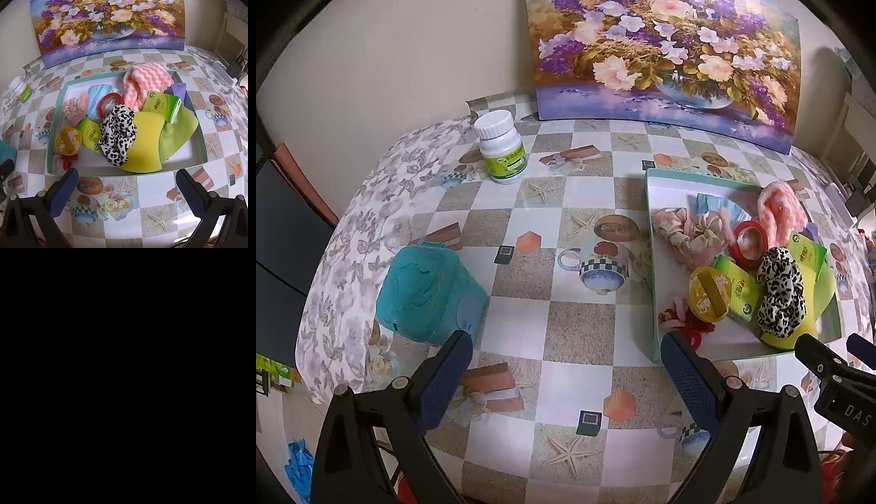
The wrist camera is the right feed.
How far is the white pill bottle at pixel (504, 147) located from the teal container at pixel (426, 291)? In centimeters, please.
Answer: 20.7 cm
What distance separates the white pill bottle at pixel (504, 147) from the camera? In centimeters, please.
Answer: 27.3 cm
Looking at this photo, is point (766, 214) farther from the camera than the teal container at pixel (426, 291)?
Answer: yes
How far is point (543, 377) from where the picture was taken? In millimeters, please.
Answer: 206 mm
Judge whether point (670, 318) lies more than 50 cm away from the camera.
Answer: no
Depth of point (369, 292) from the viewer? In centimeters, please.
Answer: 27.3 cm
